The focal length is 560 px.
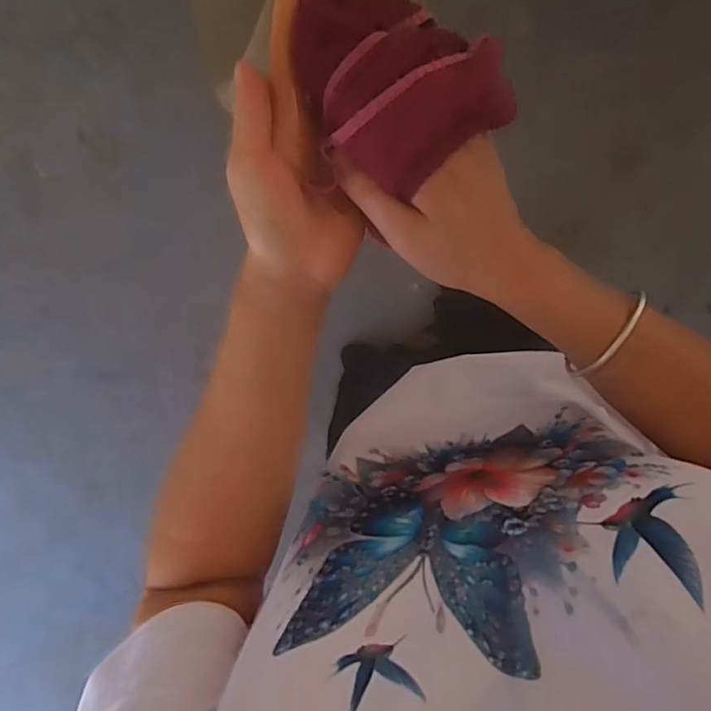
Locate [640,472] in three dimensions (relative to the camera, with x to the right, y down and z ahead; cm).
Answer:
(13.4, 5.3, 26.1)

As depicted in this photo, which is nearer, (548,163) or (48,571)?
(548,163)

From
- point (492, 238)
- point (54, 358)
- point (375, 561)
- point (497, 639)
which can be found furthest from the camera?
point (54, 358)

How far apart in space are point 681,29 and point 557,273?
1.51m

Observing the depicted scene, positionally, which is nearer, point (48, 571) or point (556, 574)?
point (556, 574)

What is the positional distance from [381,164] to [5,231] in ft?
4.89

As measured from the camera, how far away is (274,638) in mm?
254

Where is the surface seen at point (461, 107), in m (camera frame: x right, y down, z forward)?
(0.056, -0.130, 0.278)

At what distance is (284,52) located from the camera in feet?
0.96

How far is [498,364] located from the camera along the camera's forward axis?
0.42 metres

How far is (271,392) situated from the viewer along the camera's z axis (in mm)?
325

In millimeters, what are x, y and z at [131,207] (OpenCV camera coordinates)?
(-568, -386, 1415)

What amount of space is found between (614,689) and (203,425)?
0.24m

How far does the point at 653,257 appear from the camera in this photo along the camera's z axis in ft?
4.57

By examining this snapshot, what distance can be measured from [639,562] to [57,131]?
1564 millimetres

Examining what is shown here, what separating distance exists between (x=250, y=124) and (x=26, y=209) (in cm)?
141.4

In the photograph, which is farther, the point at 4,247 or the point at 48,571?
the point at 48,571

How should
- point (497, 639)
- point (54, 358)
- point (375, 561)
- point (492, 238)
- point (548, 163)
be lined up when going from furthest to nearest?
point (54, 358)
point (548, 163)
point (492, 238)
point (375, 561)
point (497, 639)

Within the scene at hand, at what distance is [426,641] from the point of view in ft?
0.75

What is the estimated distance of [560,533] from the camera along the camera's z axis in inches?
9.63

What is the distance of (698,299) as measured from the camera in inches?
55.53

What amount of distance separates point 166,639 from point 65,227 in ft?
4.57

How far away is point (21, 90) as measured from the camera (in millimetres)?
1356
